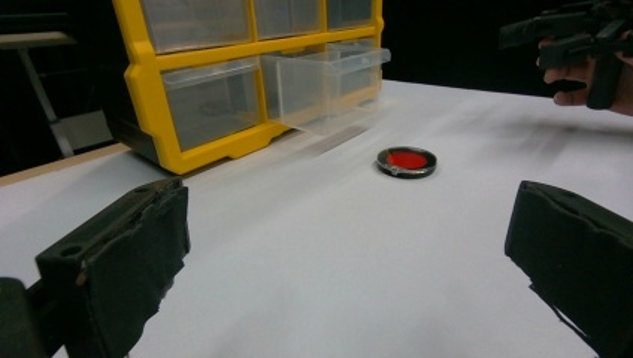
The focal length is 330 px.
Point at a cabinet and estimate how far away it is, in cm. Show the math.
Location: (226, 82)
Opposite edges: (126, 87), (378, 87)
Apparent span = 378 - 126 = 252 px
Physical span ≈ 27.6 cm
Depth = focal length · physical span / apparent span = 330 · 27.6 / 252 = 36.1 cm
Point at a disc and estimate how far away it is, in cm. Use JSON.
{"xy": [406, 163], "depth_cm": 33.2}
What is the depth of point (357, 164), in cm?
35.0
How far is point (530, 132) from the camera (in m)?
0.409
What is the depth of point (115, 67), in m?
0.309
